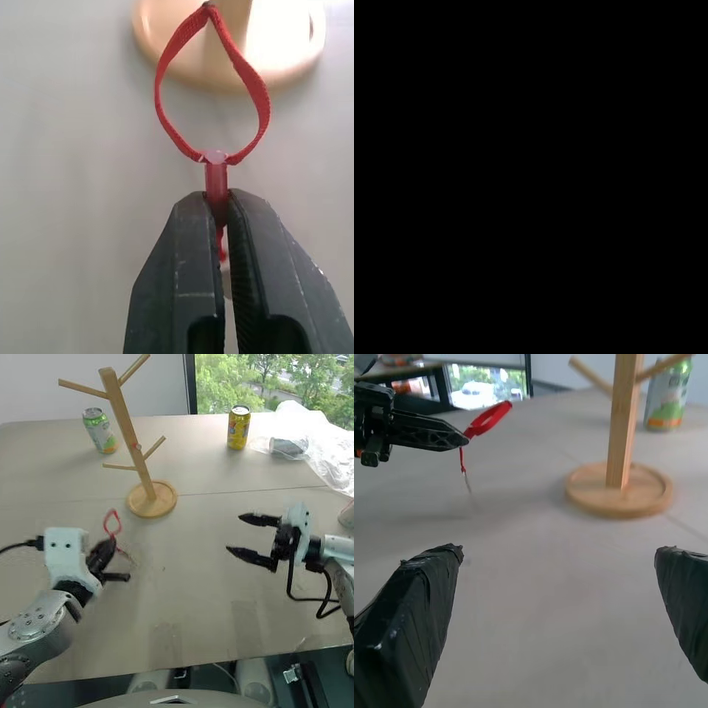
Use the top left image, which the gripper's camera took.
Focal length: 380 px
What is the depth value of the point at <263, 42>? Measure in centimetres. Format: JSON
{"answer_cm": 24.3}
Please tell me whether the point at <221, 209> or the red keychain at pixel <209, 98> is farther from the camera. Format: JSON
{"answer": "red keychain at pixel <209, 98>"}
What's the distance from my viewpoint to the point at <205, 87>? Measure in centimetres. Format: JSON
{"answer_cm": 22.6}
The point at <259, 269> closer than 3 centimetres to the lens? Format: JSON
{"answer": false}
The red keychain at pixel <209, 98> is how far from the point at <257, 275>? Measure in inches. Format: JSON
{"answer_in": 6.7}
